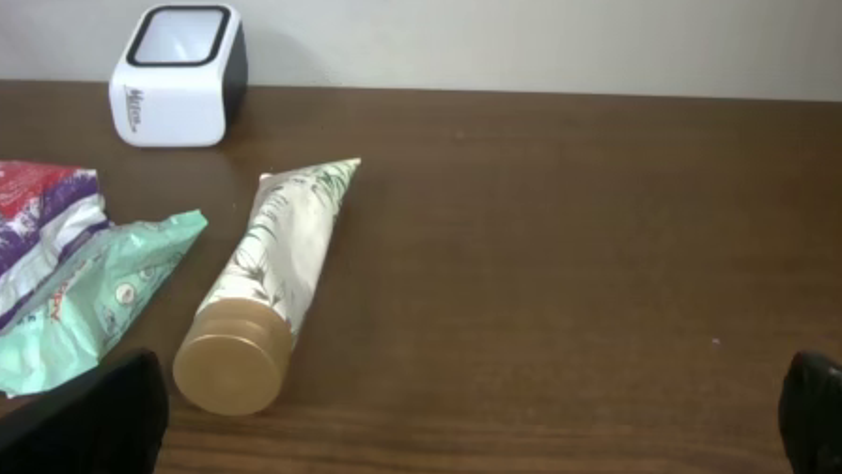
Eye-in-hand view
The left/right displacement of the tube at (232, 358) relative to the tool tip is 0.105 m left.
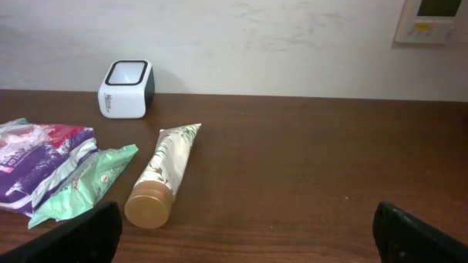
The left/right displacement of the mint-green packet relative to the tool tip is 0.183 m left.
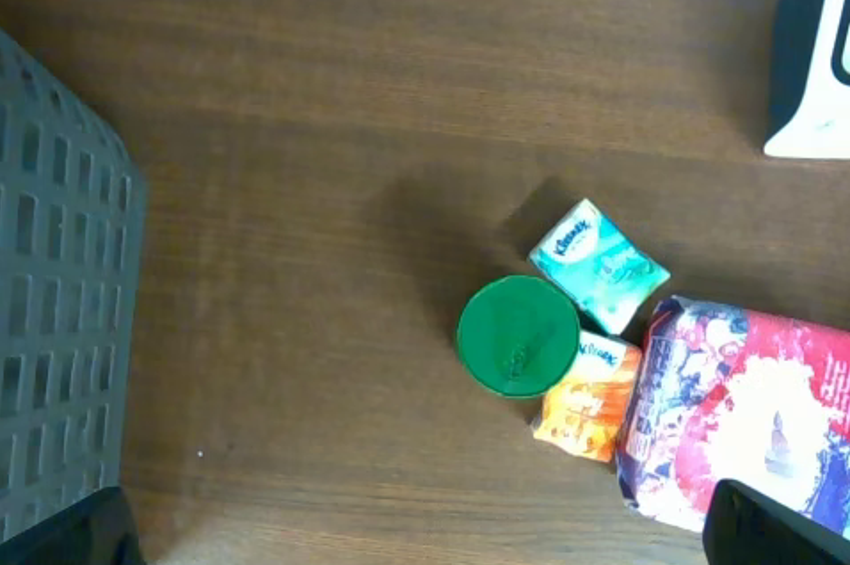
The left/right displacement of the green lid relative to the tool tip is 0.051 m right.
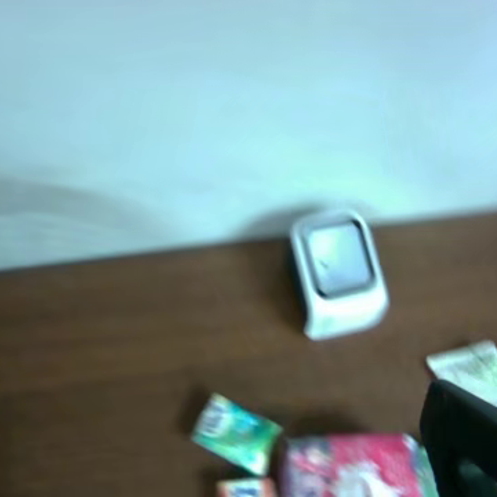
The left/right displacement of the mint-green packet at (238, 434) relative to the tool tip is 0.033 m right.
